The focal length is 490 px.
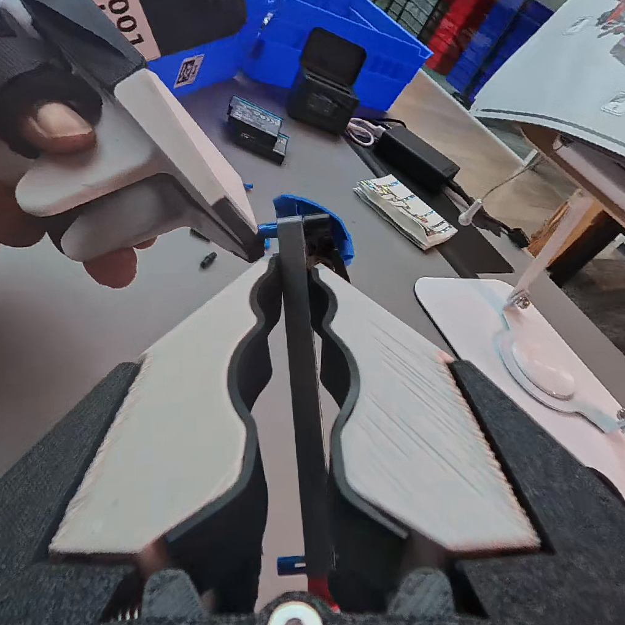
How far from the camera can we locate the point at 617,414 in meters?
0.408

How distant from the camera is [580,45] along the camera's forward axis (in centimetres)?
35.7

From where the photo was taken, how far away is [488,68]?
15.068ft

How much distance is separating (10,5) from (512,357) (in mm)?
399

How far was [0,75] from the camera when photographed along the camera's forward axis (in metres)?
0.149

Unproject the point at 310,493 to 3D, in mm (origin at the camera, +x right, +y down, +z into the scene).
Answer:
(0, 50, 136)

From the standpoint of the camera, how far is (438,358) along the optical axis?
0.318 feet

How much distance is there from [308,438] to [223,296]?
5.0 centimetres

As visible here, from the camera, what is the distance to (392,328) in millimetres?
106

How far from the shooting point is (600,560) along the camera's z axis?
0.063 meters

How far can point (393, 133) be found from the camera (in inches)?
24.76

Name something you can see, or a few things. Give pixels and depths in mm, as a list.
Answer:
- stand (559, 382): 418 mm
- black case (327, 81): 581 mm
- blue panel (339, 228): 160 mm
- blue pin (267, 231): 150 mm

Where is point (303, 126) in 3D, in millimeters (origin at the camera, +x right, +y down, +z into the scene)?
(-11, -221, 590)

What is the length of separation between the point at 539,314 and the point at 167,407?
0.500 metres
